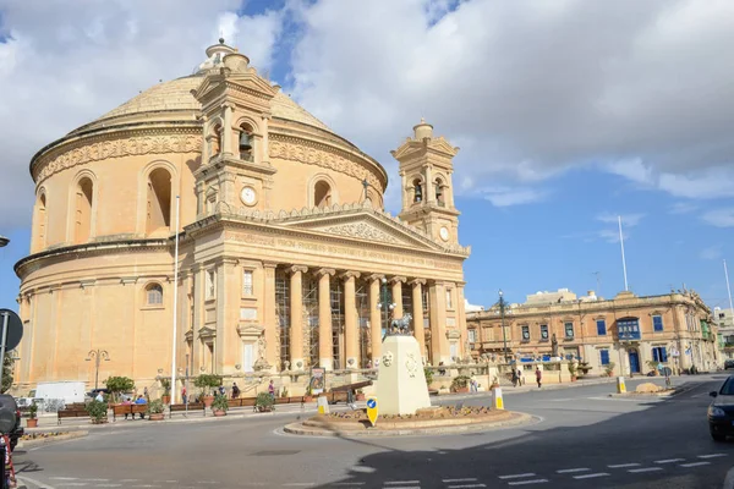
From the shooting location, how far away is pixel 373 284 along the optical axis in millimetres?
47281

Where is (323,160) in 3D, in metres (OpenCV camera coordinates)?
(-3.64, -7.02, 53.66)

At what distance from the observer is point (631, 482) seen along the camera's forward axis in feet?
33.3

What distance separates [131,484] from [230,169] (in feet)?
101

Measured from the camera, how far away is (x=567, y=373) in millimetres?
54000

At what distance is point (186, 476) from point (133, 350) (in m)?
35.1

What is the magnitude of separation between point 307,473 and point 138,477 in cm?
336

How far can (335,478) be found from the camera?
441 inches

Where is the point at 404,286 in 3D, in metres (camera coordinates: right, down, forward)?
(3.03, 3.43, 51.97)

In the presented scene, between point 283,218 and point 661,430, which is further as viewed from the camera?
point 283,218

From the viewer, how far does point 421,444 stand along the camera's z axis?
1566 centimetres

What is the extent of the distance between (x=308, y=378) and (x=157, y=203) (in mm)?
20531

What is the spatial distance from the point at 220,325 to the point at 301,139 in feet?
64.6

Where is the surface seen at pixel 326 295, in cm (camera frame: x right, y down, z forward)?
(-280, 346, 4369)

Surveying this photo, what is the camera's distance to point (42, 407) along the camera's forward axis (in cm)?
3888

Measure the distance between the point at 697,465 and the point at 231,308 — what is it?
30.1 metres

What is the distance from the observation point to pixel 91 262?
47.0 meters

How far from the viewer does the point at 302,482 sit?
35.8ft

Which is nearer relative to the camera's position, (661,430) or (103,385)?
(661,430)

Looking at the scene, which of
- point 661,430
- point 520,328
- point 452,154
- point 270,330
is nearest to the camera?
point 661,430

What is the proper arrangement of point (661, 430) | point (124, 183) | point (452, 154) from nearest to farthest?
point (661, 430)
point (124, 183)
point (452, 154)

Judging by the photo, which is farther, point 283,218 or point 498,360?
point 498,360

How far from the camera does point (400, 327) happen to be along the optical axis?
21.9 m
